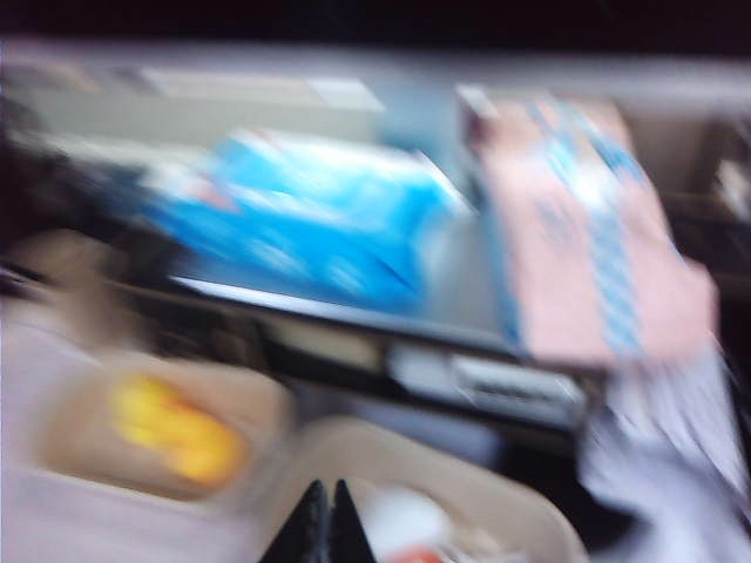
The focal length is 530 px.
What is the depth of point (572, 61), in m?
0.276
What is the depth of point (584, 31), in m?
0.266
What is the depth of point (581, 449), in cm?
35.7
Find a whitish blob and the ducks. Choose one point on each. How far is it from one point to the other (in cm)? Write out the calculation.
Whitish blob: at (398, 516), depth ≈ 37.2 cm
Ducks: at (176, 434), depth ≈ 38.7 cm
Difference across the image ≈ 16.8 cm
Depth difference = 38.7 − 37.2 = 1.5 cm
Straight-line distance = √(difference across the image² + depth difference²) = √(16.8² + 1.5²) = 16.9 cm
